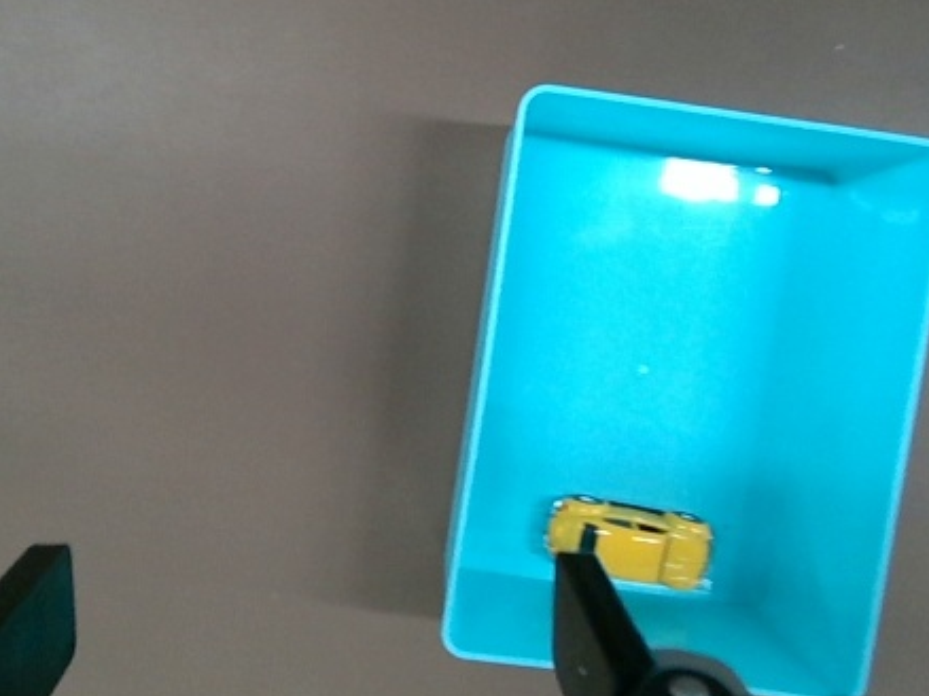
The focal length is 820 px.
The depth at the yellow car is 52.2 centimeters.
At its longest, the yellow car measures roughly 10.7 centimeters.
The yellow car measures 4.7 centimeters across.
